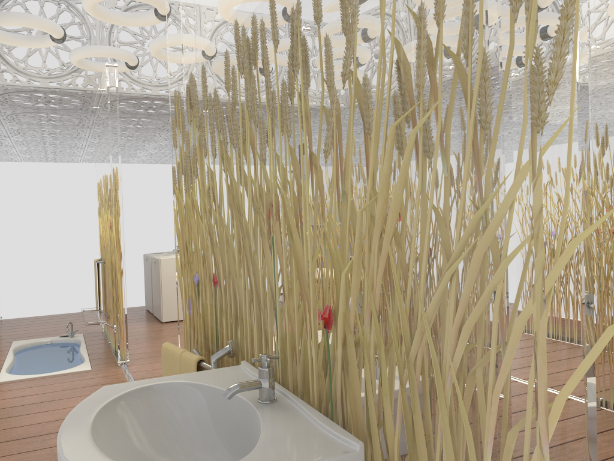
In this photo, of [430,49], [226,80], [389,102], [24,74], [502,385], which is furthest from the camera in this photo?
[24,74]

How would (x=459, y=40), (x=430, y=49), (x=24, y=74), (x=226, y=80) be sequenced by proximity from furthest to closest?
(x=24, y=74)
(x=226, y=80)
(x=430, y=49)
(x=459, y=40)

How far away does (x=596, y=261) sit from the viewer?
10.5ft

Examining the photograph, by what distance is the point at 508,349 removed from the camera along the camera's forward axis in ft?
1.86

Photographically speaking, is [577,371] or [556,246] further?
[556,246]

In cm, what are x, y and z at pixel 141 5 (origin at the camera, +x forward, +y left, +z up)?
(652, 203, 276)

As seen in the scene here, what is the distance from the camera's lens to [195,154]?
1792 millimetres

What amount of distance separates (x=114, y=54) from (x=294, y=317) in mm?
5371

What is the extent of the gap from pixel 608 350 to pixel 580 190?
10.1ft

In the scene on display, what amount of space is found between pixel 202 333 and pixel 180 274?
37cm

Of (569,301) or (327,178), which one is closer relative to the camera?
(569,301)

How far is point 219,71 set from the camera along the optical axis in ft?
4.92

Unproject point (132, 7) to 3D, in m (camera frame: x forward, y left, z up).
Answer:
(6.48, 2.13, 2.71)

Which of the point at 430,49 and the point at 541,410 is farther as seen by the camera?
the point at 430,49

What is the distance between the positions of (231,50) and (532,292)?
109cm

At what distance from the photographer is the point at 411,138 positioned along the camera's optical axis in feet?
2.31

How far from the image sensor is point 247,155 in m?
1.31

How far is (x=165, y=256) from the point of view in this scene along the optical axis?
7.02 metres

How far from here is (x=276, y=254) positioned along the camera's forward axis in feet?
3.80

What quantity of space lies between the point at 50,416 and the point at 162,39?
365 centimetres

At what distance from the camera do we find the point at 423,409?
0.70m

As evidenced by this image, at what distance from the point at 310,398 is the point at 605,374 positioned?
9.32 feet

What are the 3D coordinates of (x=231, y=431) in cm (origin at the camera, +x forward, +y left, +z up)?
(116, 16, -44)
